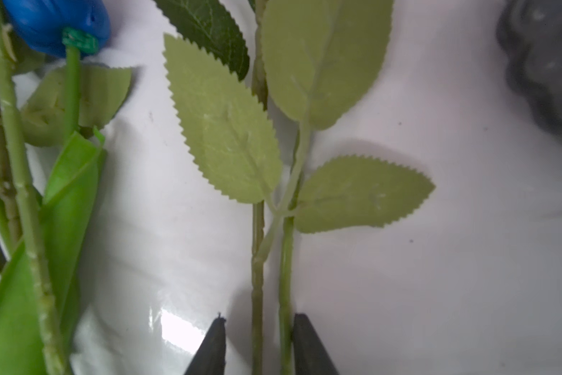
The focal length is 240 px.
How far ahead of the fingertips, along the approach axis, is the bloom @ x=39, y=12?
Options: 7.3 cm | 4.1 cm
4.1 cm
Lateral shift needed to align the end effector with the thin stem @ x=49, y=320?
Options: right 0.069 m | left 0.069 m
left 0.069 m
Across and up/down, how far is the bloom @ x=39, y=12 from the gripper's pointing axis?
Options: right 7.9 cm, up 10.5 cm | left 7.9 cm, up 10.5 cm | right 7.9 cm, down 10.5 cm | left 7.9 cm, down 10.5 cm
left 7.9 cm, up 10.5 cm
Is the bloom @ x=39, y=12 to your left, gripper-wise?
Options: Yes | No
Yes
